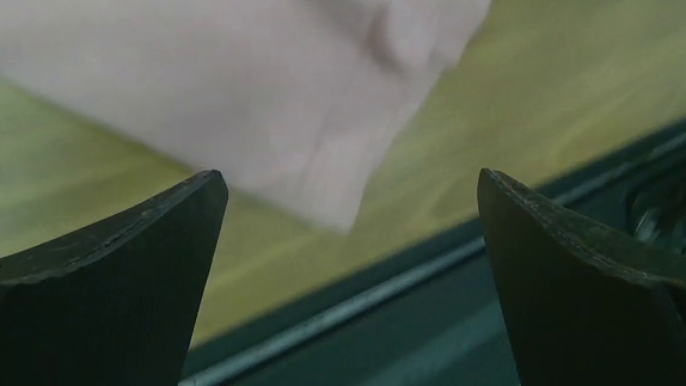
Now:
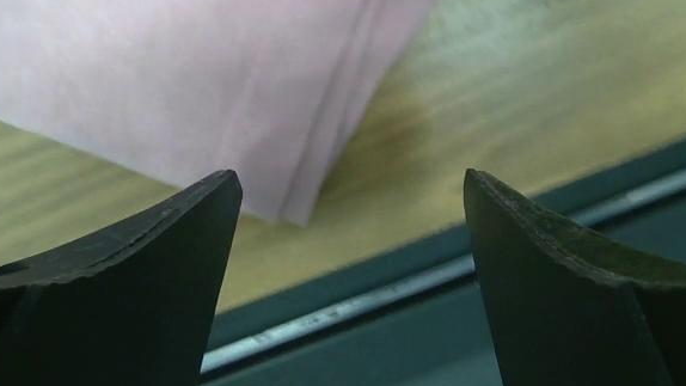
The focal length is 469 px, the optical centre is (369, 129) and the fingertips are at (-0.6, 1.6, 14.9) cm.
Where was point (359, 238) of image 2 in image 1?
[367, 247]
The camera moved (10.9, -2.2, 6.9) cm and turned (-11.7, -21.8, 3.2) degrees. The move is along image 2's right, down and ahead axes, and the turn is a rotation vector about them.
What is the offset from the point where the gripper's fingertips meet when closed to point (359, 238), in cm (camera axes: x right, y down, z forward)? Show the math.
In image 1: (367, 247)
Lens distortion: small
Without the rotation = (367, 247) rotated by (11.7, 21.8, -3.2) degrees = (556, 148)
Shift in x = 556 - 359 = 197 px
Pixels from centre = 556 - 369 = 187 px
Depth = (focal length * move right - pixels from centre * move ahead) / shift = (469 * 10.9 - 187 * 6.9) / 197 = (5112.1 - 1290.3) / 197 = 3821.8 / 197 = 19.4 cm
Right of the camera = (x - centre x) * depth / focal length = (359 - 369) * 19.4 / 469 = -0.4 cm
Down from the camera = (y - centre y) * depth / focal length = (238 - 129) * 19.4 / 469 = 4.5 cm
From the fingertips = (right, down, depth) - fingertips = (-0.4, 4.5, 19.4) - (-0.6, 1.6, 14.9) = (0.2, 2.9, 4.5) cm
If I closed now, would that point be between the fingertips? no
